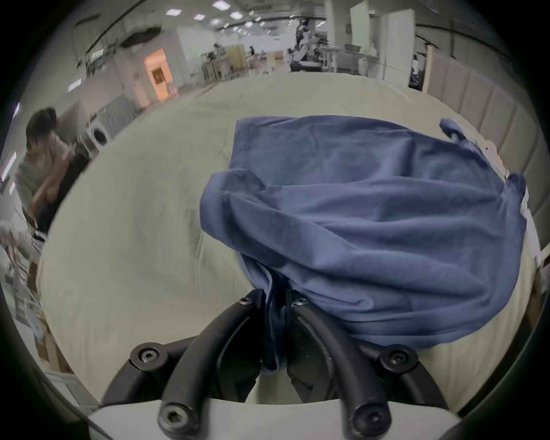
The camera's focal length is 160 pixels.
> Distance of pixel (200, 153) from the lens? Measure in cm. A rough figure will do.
19 centimetres
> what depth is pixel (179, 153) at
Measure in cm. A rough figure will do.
20 centimetres
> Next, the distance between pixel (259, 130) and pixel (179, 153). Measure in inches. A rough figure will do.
5 inches
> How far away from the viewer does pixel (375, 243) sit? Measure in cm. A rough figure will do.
10 centimetres
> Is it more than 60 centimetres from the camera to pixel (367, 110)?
no
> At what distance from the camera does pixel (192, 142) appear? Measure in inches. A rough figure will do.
8 inches
